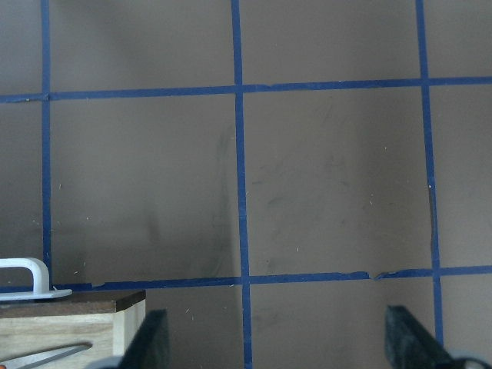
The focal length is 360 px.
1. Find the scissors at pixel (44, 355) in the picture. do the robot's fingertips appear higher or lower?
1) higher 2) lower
1
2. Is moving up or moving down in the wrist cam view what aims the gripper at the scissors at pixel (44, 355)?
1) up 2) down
2
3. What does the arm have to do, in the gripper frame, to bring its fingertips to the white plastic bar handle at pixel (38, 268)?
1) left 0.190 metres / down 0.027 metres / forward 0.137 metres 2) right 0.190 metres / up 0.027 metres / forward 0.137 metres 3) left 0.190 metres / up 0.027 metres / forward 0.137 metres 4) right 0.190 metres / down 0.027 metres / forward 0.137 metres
1
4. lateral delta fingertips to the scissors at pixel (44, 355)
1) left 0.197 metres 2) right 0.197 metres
1
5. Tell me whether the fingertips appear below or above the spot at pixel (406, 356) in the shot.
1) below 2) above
2
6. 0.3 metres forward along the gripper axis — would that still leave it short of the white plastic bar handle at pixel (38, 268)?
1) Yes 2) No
2
